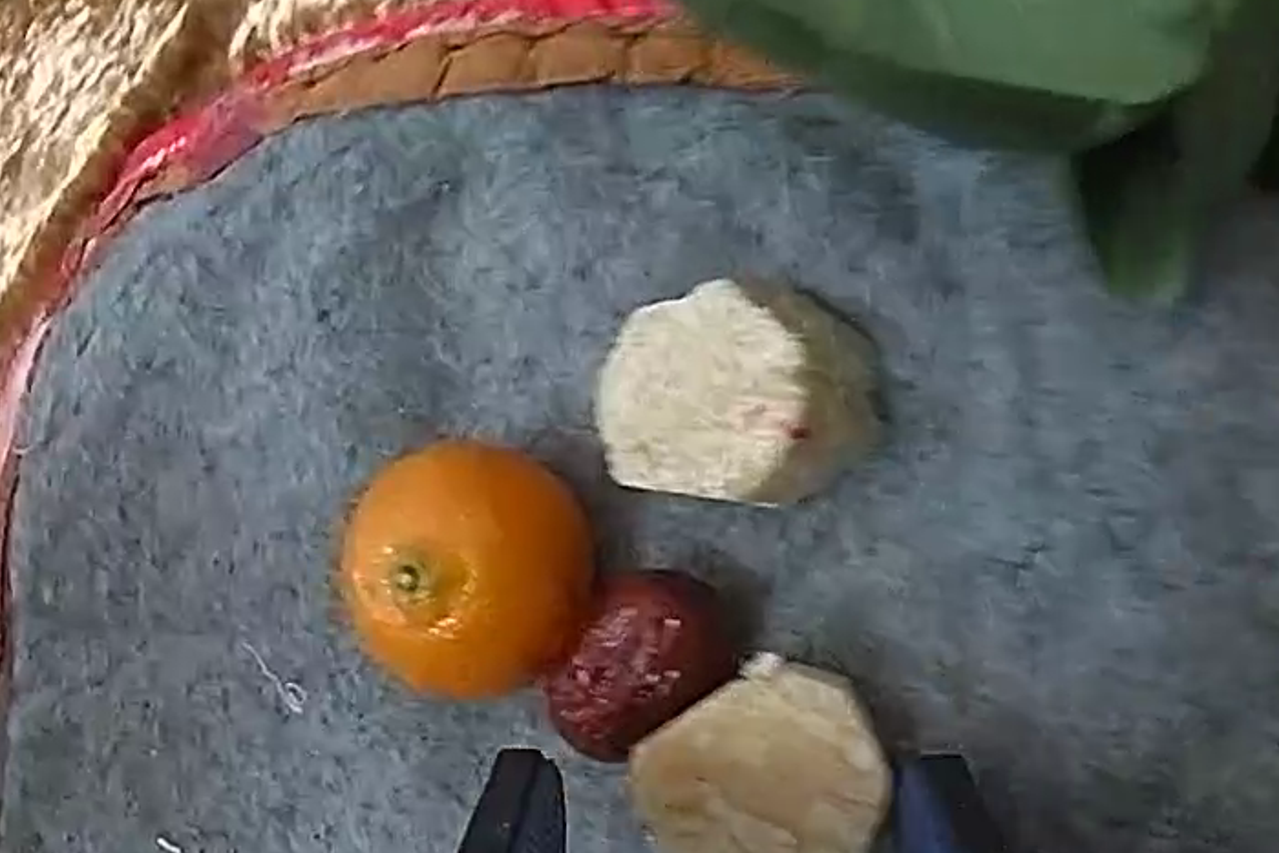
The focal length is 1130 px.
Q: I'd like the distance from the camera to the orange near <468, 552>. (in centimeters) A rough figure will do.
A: Approx. 14 cm.
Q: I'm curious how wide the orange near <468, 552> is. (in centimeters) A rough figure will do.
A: Approx. 3 cm.
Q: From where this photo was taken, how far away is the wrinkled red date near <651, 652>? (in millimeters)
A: Approx. 137 mm.
